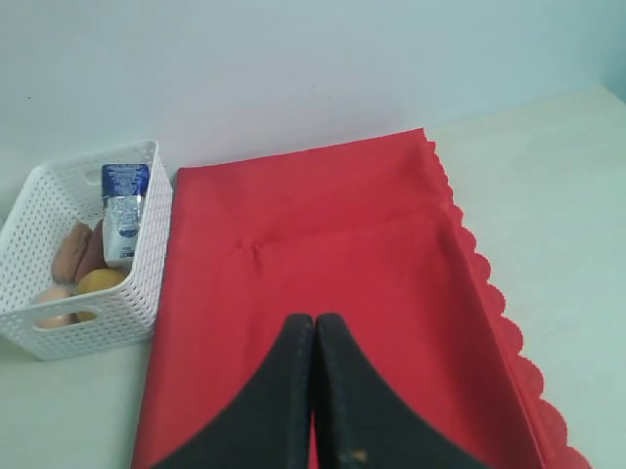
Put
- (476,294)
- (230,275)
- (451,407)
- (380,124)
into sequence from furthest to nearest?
(380,124) > (230,275) > (476,294) > (451,407)

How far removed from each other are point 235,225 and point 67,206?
0.203m

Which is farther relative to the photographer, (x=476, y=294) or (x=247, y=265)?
(x=247, y=265)

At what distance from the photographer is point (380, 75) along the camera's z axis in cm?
54.7

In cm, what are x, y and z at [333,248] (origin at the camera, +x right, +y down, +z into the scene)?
(2.3, 3.3, 49.6)

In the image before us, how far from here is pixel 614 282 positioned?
424 mm

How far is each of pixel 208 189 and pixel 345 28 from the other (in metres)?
0.240

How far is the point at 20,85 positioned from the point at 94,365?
0.940 ft

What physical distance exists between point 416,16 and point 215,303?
358 millimetres

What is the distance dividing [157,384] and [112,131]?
0.283m

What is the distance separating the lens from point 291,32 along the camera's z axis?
1.617ft

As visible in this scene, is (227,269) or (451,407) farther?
(227,269)

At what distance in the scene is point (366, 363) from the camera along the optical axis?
0.092 metres

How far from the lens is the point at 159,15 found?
460 millimetres

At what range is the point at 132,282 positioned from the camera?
0.410 metres

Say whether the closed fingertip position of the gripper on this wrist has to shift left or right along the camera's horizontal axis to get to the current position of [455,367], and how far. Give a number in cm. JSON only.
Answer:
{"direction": "right", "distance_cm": 11.2}

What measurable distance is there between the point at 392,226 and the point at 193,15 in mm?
286

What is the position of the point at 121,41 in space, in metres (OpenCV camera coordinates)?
(-0.183, -0.170, 0.472)

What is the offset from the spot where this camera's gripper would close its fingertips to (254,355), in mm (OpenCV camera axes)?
(-51, 87, 301)

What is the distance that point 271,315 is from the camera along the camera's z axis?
452mm

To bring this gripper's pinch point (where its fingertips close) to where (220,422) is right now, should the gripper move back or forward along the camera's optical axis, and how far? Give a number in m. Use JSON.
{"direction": "back", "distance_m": 0.048}

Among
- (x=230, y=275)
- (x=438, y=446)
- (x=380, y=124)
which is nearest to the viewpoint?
(x=438, y=446)

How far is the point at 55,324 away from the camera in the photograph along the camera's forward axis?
437mm

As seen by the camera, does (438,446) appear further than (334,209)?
No

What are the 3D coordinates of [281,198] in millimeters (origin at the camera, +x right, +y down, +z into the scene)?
(-35, -21, 560)

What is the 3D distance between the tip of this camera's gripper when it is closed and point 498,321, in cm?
30.9

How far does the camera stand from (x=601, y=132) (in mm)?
570
